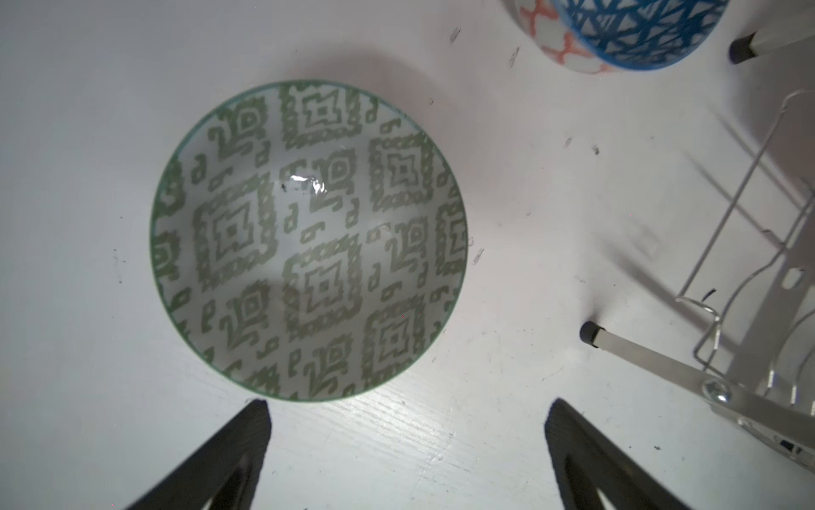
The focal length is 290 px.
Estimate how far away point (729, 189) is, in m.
0.231
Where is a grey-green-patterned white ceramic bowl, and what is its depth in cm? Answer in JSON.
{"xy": [310, 220], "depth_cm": 16.0}
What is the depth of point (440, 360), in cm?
19.4
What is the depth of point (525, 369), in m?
0.211
